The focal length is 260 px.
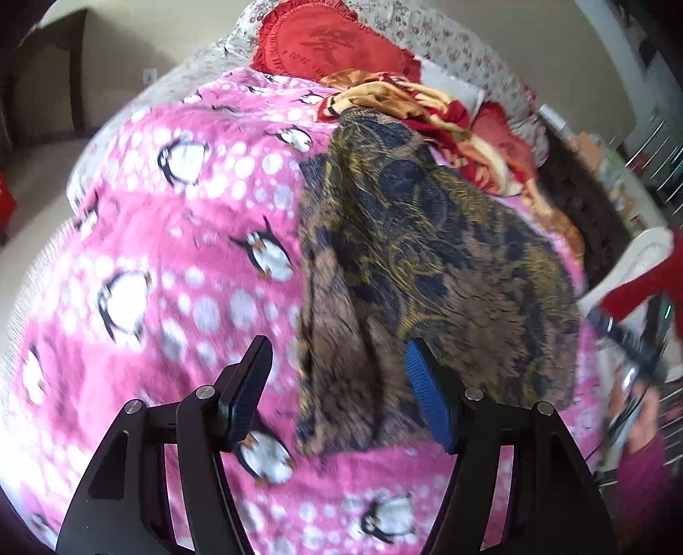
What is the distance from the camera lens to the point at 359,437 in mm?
150

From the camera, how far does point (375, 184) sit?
0.730ft

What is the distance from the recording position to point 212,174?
7.96 inches

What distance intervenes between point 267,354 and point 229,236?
11.3 cm

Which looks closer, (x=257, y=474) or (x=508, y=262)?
(x=257, y=474)

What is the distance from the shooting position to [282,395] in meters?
0.16

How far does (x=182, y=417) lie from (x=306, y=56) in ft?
2.31

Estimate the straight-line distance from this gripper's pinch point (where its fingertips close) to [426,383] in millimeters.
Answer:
53

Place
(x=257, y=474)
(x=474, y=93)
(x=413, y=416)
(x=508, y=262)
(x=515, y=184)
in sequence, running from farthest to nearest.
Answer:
(x=474, y=93) > (x=515, y=184) > (x=508, y=262) > (x=413, y=416) > (x=257, y=474)

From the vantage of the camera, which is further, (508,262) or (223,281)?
(508,262)

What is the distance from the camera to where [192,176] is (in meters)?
0.20

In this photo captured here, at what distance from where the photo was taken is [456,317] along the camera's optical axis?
221 millimetres

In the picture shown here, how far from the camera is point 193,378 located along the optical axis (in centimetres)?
13.3

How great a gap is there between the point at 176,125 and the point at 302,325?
8.99 inches

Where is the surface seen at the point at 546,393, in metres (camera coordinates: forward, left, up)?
(0.229, -0.261, -0.143)

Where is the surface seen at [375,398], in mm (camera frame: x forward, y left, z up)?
(166, -26, -81)

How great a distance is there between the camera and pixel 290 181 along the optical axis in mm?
219

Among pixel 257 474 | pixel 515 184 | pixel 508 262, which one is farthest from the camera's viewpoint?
pixel 515 184

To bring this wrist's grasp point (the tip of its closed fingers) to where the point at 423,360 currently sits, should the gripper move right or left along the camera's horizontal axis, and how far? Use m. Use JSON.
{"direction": "right", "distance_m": 0.034}

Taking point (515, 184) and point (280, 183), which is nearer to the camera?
point (280, 183)

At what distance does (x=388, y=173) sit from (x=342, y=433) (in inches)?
8.38

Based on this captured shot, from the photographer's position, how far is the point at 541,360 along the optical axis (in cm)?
24.8

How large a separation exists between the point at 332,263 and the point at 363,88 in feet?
0.96

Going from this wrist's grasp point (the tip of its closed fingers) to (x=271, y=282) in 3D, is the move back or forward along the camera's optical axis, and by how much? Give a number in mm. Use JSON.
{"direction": "forward", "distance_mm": 53}

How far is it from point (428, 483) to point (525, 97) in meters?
1.30

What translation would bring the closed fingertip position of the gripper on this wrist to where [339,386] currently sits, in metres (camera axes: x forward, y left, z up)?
(0.026, -0.001, -0.032)

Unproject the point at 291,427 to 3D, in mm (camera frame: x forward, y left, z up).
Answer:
(152, 31, -97)
